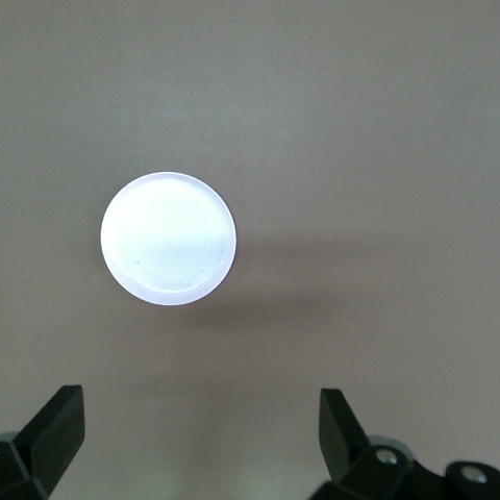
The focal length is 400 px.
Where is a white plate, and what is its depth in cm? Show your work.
Location: (168, 236)
Edge pixels: (101, 238), (235, 238)
Span in the image = 235 - 101 = 134 px
Physical span ~ 18.3 cm
Distance = focal length * physical span / span in the image = 400 * 18.3 / 134 = 54.6 cm
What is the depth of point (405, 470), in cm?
10.0
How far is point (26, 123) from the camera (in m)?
0.536
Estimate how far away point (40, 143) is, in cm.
54.0
